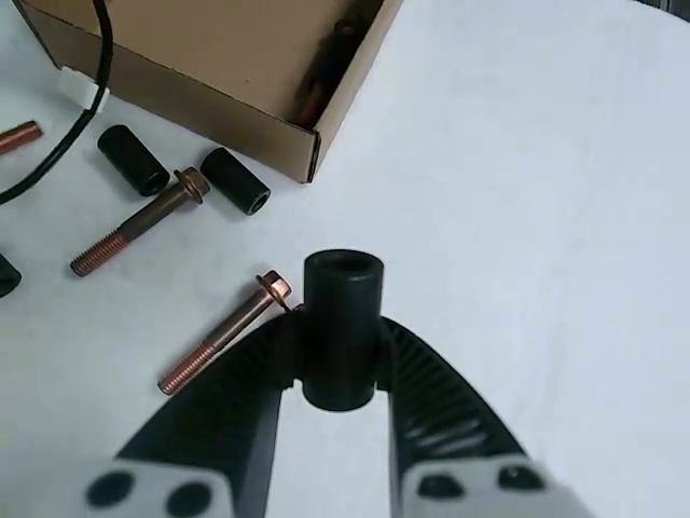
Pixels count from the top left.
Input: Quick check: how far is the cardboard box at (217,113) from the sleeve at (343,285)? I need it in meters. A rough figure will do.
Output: 0.15 meters
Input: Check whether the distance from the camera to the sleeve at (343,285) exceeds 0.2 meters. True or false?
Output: False
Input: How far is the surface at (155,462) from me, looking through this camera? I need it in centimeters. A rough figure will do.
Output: 8 centimeters
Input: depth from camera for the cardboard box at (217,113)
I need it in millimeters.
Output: 231 millimeters
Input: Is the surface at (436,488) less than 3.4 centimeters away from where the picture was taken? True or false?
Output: False
